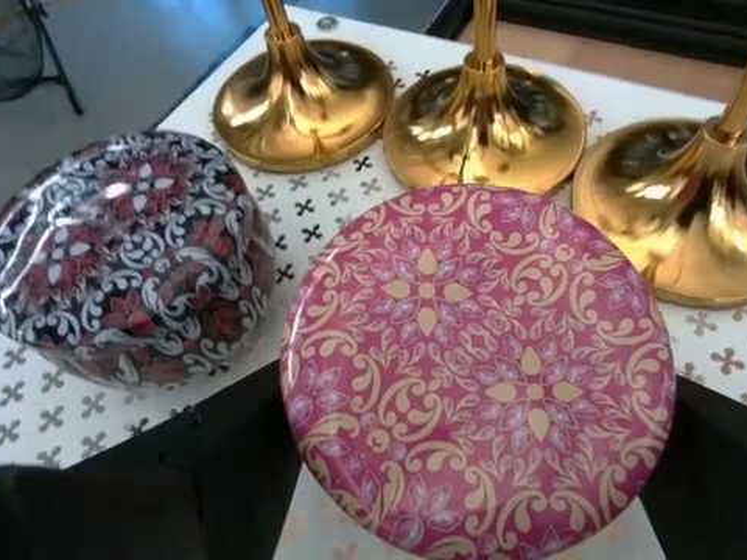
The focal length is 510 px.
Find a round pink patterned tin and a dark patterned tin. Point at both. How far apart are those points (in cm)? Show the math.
Round pink patterned tin: pixel (478, 366), depth: about 7.8 cm
Dark patterned tin: pixel (120, 255), depth: about 10.7 cm
Offset across the image: about 7.5 cm
Depth offset = 10.7 - 7.8 = 2.9 cm
Straight-line distance = sqrt(offset across the image^2 + depth offset^2) = sqrt(7.5^2 + 2.9^2) = 8.0 cm
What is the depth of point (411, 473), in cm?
7.2
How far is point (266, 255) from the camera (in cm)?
12.6
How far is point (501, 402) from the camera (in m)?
0.076
